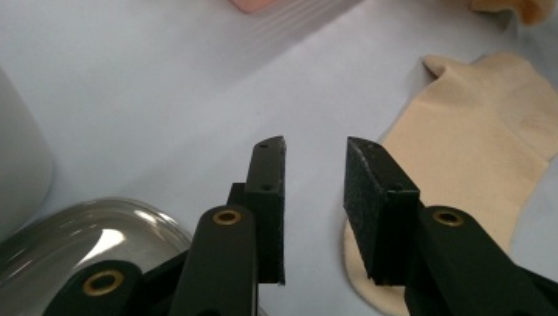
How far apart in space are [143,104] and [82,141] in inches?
1.19

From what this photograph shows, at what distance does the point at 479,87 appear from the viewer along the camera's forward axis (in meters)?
0.210

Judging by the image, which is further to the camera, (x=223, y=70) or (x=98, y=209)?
(x=223, y=70)

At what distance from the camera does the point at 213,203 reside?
144mm

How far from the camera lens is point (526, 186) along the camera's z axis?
0.185 metres

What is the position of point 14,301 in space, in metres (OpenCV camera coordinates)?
(-0.088, 0.048, 0.112)

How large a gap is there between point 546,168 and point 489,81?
0.063 metres

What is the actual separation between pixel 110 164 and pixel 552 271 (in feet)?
0.715

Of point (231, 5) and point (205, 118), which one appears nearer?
point (205, 118)

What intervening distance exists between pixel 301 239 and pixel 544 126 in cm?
18.1

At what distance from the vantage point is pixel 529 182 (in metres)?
0.187

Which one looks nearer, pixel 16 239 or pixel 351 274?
pixel 16 239

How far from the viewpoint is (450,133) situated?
18.9 centimetres

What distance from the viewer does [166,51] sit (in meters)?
0.171

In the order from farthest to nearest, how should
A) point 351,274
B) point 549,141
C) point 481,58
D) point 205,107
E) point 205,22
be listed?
point 481,58
point 549,141
point 205,22
point 205,107
point 351,274

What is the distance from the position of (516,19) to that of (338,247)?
0.794 ft

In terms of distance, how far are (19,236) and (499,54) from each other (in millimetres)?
287

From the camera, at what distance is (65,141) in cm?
14.1

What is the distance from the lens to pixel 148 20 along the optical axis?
177 millimetres

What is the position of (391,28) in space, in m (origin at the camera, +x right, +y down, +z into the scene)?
(0.073, -0.084, 0.219)

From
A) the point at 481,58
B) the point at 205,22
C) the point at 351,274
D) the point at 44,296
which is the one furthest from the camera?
the point at 481,58

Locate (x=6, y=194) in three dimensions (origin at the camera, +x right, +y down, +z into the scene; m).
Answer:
(-0.085, 0.011, 0.104)

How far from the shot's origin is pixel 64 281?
11.7 cm
